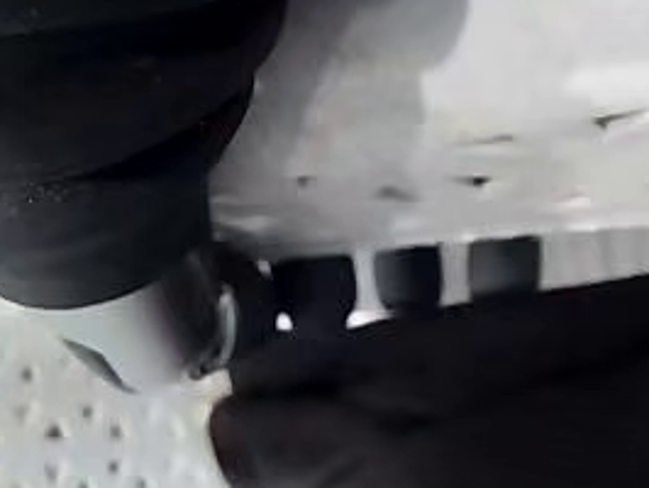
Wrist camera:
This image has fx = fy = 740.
Along the viewing direction, how far away is the spot at pixel (93, 196)? Answer in inches. Digits only.
Answer: 2.6
Along the viewing direction, how far away is the spot at pixel (159, 242)? Answer in inches. Digits only.
Answer: 3.0
Along the viewing direction, how far away is the spot at pixel (23, 398)? Answer in inches. Digits only.
Answer: 8.2
Along the viewing direction, how far away is the spot at pixel (418, 352)? Answer in inches. Digits only.
Answer: 5.7
Along the viewing direction, how far away is the spot at pixel (415, 137)? Answer in inches. Digits only.
Answer: 3.3
